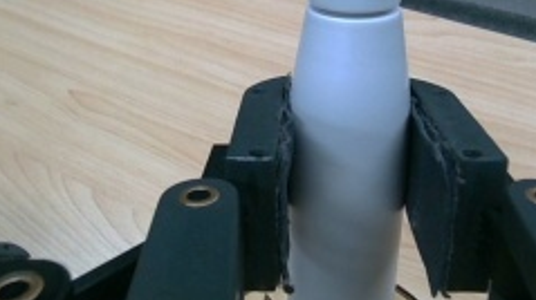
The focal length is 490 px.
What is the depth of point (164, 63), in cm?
35.2
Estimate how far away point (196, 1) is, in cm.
40.2
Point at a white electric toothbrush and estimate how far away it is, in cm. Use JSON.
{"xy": [348, 79], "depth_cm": 8.4}
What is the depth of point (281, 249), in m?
0.079
